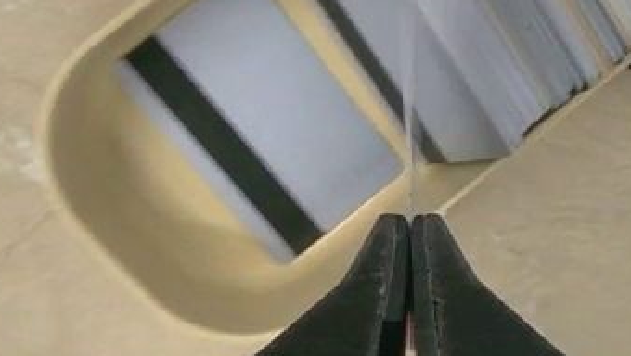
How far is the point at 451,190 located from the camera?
0.244 metres

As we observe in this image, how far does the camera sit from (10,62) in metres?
0.261

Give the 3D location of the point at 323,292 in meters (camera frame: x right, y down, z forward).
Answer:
(0.003, 0.036, 0.261)

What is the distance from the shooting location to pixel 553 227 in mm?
287

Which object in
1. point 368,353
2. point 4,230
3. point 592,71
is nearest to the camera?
point 368,353

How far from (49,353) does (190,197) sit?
0.071m

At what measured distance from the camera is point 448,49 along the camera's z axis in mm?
219

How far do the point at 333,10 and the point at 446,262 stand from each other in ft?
0.487

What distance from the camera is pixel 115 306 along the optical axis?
0.280 meters

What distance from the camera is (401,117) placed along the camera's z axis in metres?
0.262

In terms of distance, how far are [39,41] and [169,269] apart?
0.082 meters

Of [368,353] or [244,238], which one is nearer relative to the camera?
[368,353]

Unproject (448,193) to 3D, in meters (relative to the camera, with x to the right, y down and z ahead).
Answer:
(0.041, 0.005, 0.245)

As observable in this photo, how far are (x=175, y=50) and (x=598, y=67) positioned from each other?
0.424ft

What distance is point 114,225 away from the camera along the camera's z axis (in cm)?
24.8

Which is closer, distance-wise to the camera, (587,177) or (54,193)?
(54,193)

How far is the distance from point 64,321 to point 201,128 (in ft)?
0.261

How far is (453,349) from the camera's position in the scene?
3.28 inches

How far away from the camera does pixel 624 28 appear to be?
217 mm

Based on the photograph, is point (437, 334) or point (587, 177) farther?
point (587, 177)

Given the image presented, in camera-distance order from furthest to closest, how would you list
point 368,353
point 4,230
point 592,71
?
point 4,230 > point 592,71 > point 368,353

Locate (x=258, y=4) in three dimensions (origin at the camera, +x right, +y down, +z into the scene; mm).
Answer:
(-17, -55, 257)

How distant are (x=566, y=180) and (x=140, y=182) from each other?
0.483 ft
